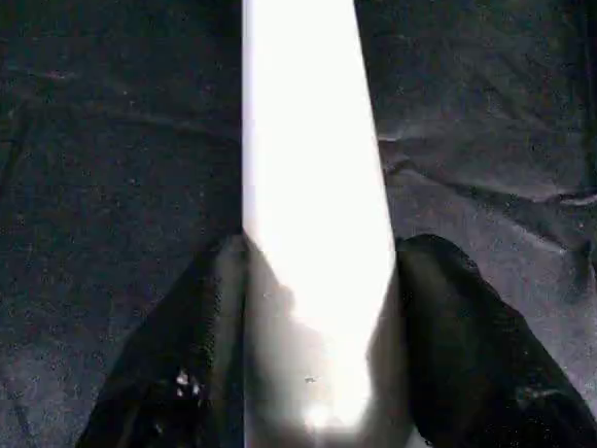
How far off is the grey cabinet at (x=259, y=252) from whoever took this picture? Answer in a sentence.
I can't see the grey cabinet here.
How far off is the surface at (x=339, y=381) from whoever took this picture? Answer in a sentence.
The depth is 8.3 cm.
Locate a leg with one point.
(x=309, y=176)
